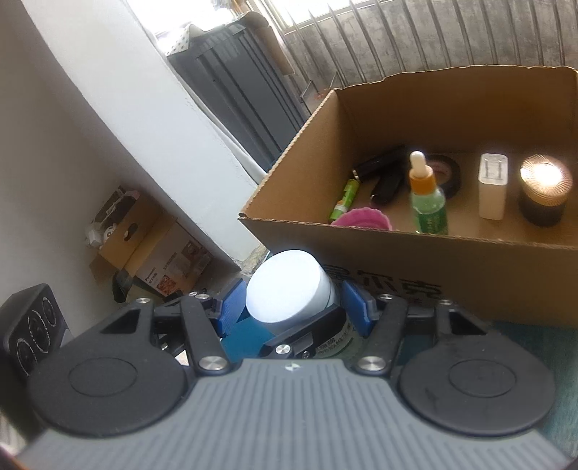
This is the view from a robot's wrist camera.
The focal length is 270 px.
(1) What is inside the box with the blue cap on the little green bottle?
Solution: The little green bottle's cap is orange and white, not blue, and it sits with other small items such as a white block and a pink object.
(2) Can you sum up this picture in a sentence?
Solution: A robot gripper's black fingers are around a white, round-ended object beside an open cardboard box that holds several small items.
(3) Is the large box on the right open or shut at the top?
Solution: It is open at the top.
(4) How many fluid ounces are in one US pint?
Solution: 16 US fluid ounces
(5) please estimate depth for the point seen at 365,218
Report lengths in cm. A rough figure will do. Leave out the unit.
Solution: 29
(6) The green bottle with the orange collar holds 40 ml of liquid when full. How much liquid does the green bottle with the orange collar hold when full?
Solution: It holds 40 ml when full.
